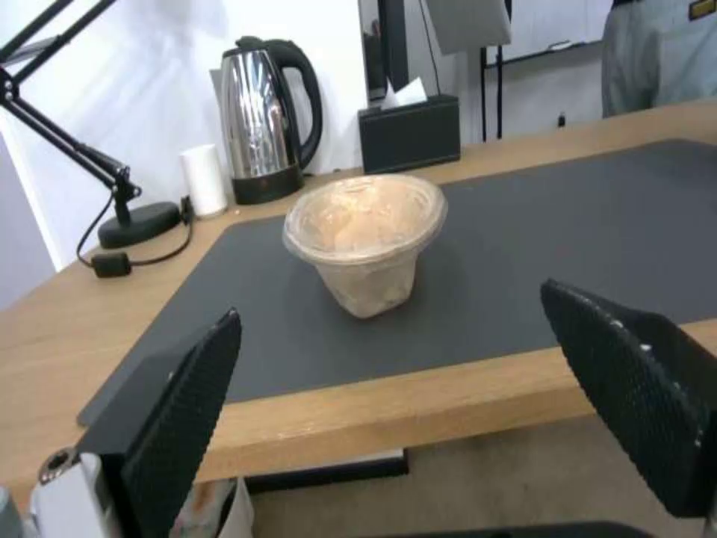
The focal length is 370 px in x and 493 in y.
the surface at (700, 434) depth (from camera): 6.7 cm.
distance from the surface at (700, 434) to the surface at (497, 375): 17.1 cm.
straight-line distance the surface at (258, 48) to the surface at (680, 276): 67.5 cm.
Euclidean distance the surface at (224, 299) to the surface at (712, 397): 39.8 cm.
